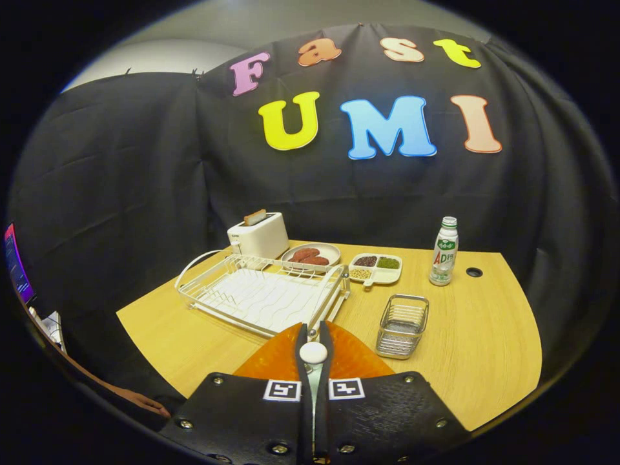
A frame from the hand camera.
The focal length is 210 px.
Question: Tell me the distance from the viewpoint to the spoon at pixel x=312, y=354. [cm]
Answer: It's roughly 9.3cm from the lens.

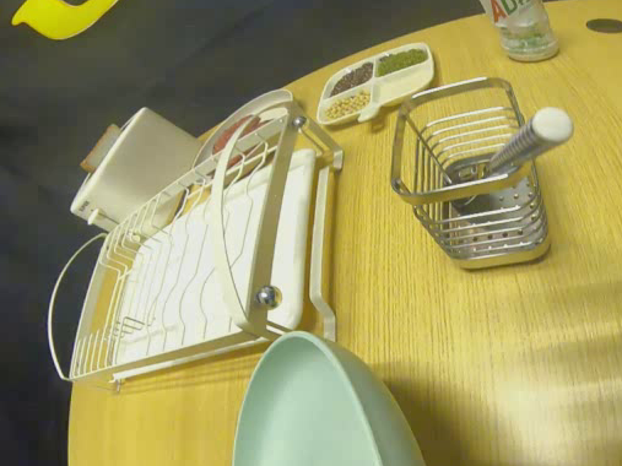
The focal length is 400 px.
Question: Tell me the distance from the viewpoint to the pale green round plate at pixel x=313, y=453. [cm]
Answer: It's roughly 19.6cm from the lens.

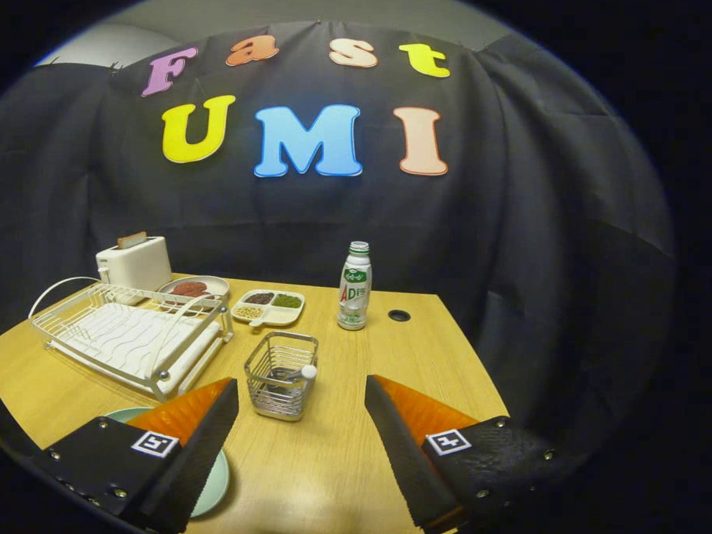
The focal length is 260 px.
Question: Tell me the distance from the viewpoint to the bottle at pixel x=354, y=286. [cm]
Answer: It's roughly 49.1cm from the lens.

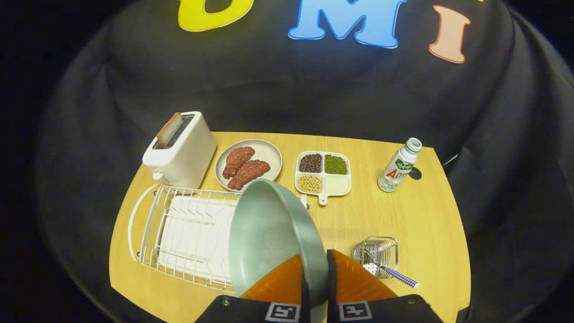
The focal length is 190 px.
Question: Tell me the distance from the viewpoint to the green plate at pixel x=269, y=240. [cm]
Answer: It's roughly 21.6cm from the lens.

